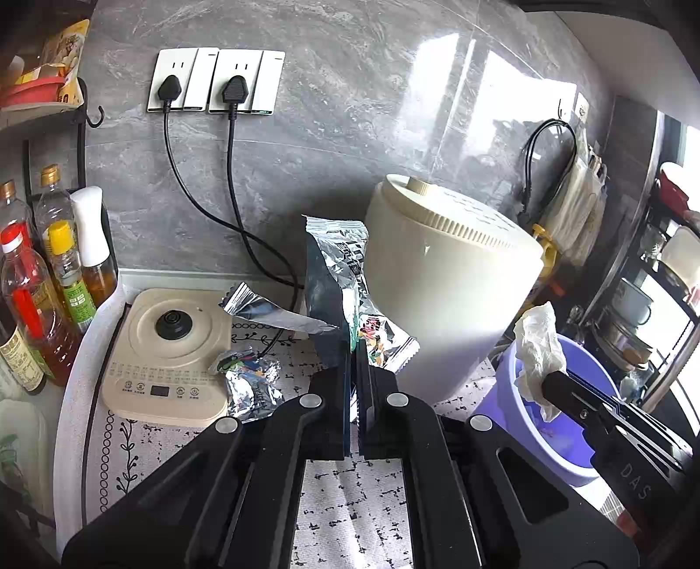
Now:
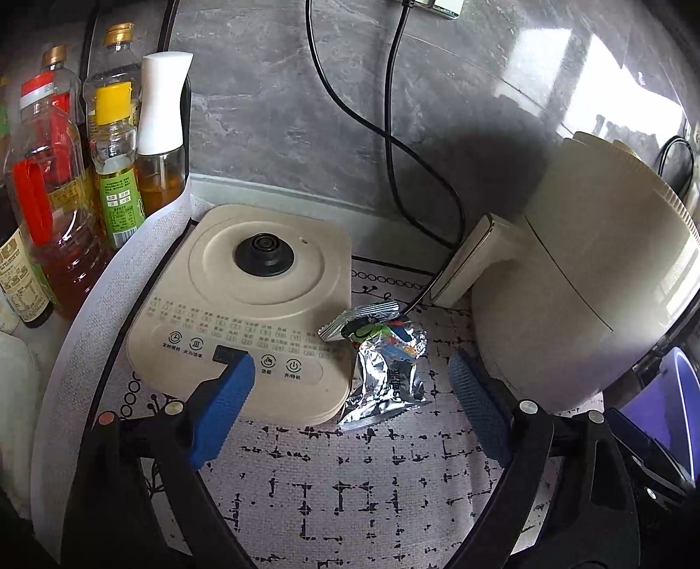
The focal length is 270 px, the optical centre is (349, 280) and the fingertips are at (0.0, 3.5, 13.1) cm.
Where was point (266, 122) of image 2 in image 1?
[160, 227]
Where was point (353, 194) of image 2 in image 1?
[230, 267]
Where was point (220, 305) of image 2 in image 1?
[151, 362]
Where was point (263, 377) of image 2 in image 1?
[178, 401]
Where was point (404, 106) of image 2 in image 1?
[248, 197]
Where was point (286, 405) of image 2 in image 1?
[192, 416]
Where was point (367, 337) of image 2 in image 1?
[229, 369]
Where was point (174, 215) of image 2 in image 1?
[114, 303]
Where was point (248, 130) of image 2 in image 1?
[151, 234]
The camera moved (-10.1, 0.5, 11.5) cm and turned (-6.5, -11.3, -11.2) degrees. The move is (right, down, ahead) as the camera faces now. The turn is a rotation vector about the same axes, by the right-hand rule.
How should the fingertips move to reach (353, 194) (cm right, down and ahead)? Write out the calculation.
In image 1: (230, 267)
Lens distortion: too large to triangulate
Depth ≈ 30.6 cm
Right of the camera ≈ 0.5 cm
Down from the camera ≈ -10.1 cm
From the fingertips = (right, down, depth) - fingertips = (0.5, -10.1, 30.6) - (0.0, 3.5, 13.1) = (0.5, -13.6, 17.5) cm
Between the fingers? no
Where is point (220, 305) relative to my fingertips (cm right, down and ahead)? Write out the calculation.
In image 1: (151, 362)
Lens distortion: too large to triangulate
Depth ≈ 19.3 cm
Right of the camera ≈ -10.0 cm
Down from the camera ≈ 2.0 cm
From the fingertips = (right, down, depth) - fingertips = (-10.0, 2.0, 19.3) - (0.0, 3.5, 13.1) = (-10.0, -1.5, 6.2) cm
Between the fingers? no
